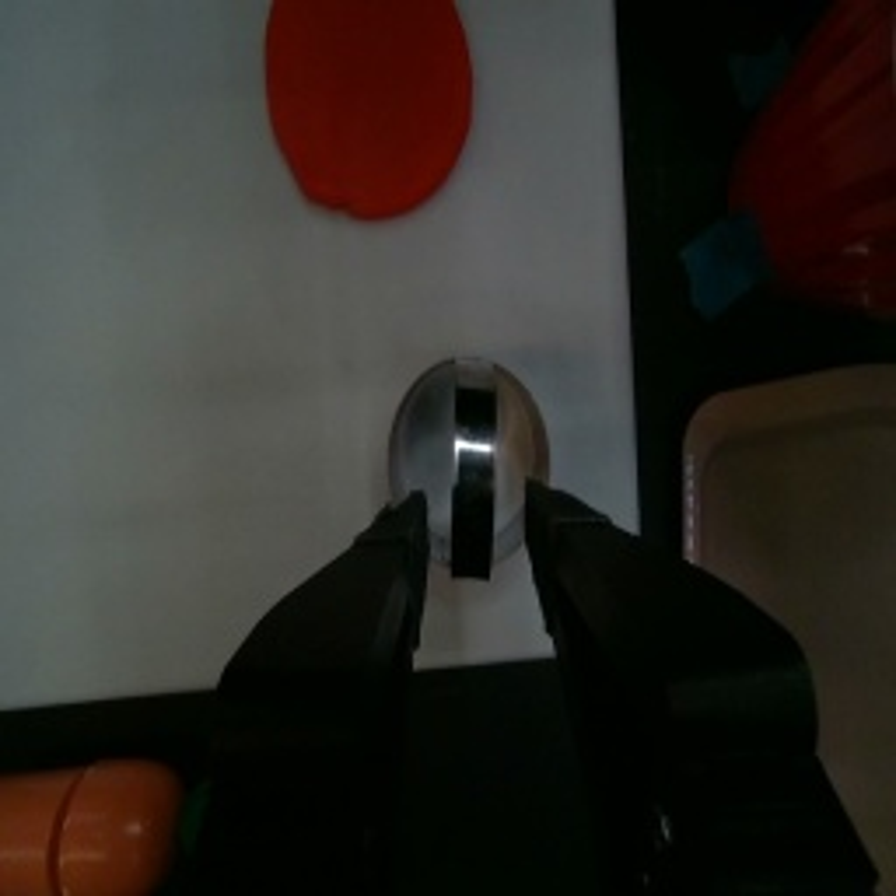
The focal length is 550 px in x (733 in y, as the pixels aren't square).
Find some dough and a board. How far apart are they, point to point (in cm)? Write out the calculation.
Dough: pixel (365, 92), depth ≈ 21.1 cm
Board: pixel (211, 421), depth ≈ 22.7 cm
Gap across the image ≈ 11.6 cm
Depth gap = 22.7 - 21.1 = 1.6 cm
Straight-line distance = √(gap across the image² + depth gap²) = √(11.6² + 1.6²) = 11.7 cm
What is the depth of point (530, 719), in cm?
22.7
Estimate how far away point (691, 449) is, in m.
0.221
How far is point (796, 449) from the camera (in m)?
0.222
